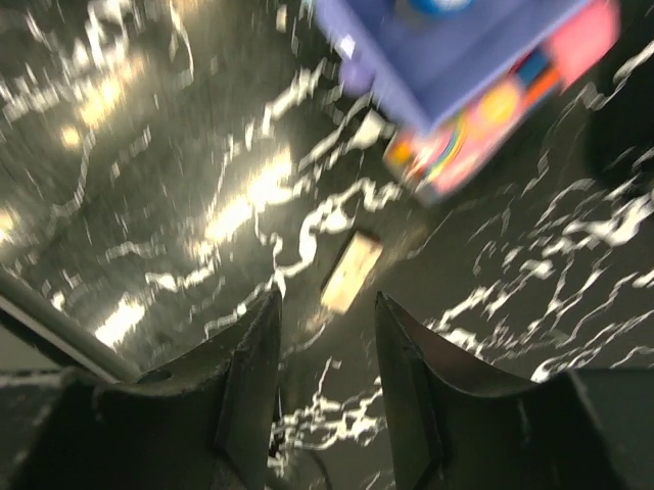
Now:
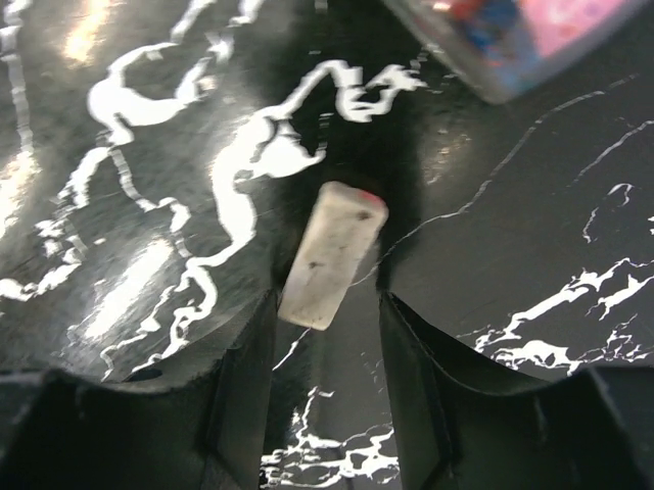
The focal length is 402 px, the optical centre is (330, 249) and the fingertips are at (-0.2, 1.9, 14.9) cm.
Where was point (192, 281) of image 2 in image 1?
[275, 283]
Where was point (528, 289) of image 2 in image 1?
[449, 297]
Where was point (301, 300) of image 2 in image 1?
[336, 293]
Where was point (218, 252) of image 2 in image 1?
[293, 265]
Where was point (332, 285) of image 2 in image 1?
[352, 286]
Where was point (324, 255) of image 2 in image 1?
[350, 270]
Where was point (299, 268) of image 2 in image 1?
[337, 276]
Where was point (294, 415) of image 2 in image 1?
[314, 380]
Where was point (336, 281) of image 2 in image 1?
[354, 284]
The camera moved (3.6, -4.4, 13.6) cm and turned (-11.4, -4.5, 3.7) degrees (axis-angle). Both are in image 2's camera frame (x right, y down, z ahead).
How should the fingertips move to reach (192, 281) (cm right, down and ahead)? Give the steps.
In image 1: (275, 283)
Lens distortion: small
With the camera's turn undone = (275, 283) rotated by (11.4, 4.5, -3.7) degrees = (307, 205)
Shift in x = 307 - 192 = 115 px
Pixels from centre = 307 - 330 = -23 px
Depth = (focal length × move right - pixels from centre × move ahead) / shift = (402 × 3.6 - (-23) × 13.6) / 115 = (1447.2 - (-312.8)) / 115 = 1760 / 115 = 15.3 cm
Right of the camera = (x - centre x) × depth / focal length = (192 - 330) × 15.3 / 402 = -5.3 cm
Down from the camera = (y - centre y) × depth / focal length = (281 - 249) × 15.3 / 402 = 1.2 cm
From the fingertips = (right, down, depth) - fingertips = (-5.3, 1.2, 15.3) - (-0.2, 1.9, 14.9) = (-5.1, -0.7, 0.4) cm
Between the fingers? no
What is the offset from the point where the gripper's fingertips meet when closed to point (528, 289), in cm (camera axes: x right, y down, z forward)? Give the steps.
In image 1: (449, 297)
Lens distortion: small
With the camera's turn undone = (449, 297) rotated by (11.4, 4.5, -3.7) degrees = (484, 208)
Shift in y = 208 - 289 = -81 px
Pixels from centre = 208 - 249 = -41 px
Depth = (focal length × move down - pixels from centre × move ahead) / shift = (402 × (-4.4) - (-41) × 13.6) / (-81) = (-1768.8 - (-557.6)) / (-81) = -1211.2 / (-81) = 15.0 cm
Right of the camera = (x - centre x) × depth / focal length = (528 - 330) × 15.0 / 402 = 7.4 cm
Down from the camera = (y - centre y) × depth / focal length = (289 - 249) × 15.0 / 402 = 1.5 cm
From the fingertips = (right, down, depth) - fingertips = (7.4, 1.5, 15.0) - (-0.2, 1.9, 14.9) = (7.6, -0.4, 0.1) cm
Between the fingers? no
